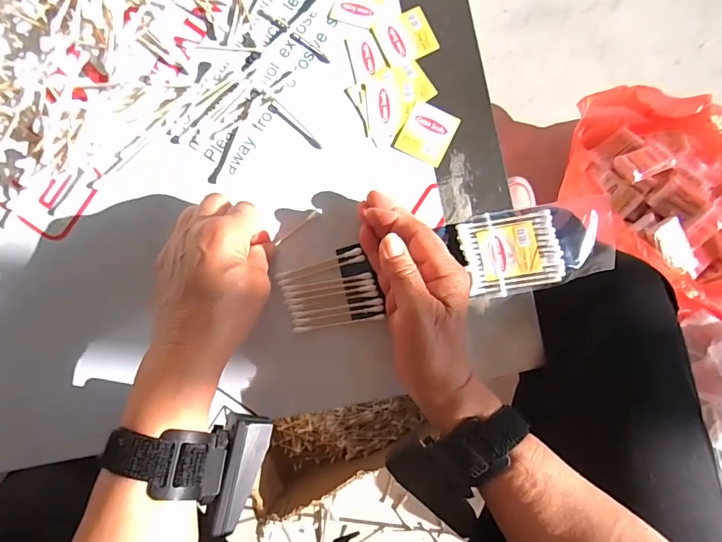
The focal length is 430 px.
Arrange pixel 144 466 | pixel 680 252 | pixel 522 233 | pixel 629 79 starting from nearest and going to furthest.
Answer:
1. pixel 144 466
2. pixel 522 233
3. pixel 680 252
4. pixel 629 79

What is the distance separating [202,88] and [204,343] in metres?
0.22

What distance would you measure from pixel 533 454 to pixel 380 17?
0.35 m

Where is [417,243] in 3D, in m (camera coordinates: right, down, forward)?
(0.039, -0.019, 0.300)

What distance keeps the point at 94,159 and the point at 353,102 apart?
217mm

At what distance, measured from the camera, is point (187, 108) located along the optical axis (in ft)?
1.17

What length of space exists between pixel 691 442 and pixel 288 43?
42.1 centimetres

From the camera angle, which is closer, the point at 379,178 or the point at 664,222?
the point at 379,178

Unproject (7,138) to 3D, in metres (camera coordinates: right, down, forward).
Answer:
(-0.286, -0.107, 0.350)

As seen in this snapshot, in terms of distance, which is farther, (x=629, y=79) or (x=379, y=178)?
(x=629, y=79)

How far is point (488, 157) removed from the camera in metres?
0.35

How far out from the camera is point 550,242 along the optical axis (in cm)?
34.0

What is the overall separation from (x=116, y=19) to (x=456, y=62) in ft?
0.91

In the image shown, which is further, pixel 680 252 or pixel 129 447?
pixel 680 252

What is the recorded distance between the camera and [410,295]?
275 millimetres

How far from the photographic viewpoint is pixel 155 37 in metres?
0.36

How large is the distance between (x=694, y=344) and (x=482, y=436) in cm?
63.6

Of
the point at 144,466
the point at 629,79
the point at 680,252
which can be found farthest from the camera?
the point at 629,79

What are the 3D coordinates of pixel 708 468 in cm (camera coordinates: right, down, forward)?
(23.3, 13.2, 29.0)

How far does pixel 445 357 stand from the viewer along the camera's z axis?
276 mm

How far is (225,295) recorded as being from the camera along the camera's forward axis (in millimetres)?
270

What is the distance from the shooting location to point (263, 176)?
35.6 cm

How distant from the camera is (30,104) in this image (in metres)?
0.35
